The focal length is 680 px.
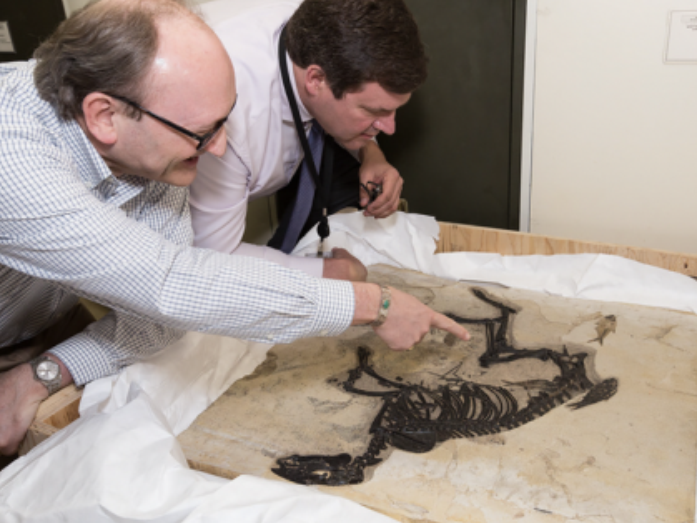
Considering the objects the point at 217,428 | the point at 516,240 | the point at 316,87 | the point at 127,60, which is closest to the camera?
the point at 127,60

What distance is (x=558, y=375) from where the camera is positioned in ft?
4.55

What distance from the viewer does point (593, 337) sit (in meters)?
1.51

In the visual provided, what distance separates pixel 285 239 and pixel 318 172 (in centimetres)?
25

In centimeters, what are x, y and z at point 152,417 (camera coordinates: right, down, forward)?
(-33, 26, 114)

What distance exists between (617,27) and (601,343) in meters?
0.83

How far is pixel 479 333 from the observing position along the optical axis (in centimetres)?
157

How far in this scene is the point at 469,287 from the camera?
178 cm

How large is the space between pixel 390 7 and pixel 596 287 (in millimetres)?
830

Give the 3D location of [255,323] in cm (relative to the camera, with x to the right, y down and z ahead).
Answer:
(-16, 11, 116)

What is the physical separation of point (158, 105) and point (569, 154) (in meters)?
1.28

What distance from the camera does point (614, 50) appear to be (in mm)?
1779

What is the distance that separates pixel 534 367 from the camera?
4.68 ft

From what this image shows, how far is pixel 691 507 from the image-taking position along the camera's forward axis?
40.6 inches

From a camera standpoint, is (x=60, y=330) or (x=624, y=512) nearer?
(x=624, y=512)

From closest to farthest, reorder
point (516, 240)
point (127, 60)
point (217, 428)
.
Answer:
point (127, 60), point (217, 428), point (516, 240)

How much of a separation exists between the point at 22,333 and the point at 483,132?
4.46 feet

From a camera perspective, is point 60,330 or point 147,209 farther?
point 60,330

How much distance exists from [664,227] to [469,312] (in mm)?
679

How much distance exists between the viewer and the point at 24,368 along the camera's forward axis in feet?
4.38

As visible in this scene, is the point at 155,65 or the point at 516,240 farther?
the point at 516,240

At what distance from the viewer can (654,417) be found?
1.24m

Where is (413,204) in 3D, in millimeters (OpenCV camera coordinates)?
(219, -191, 2306)
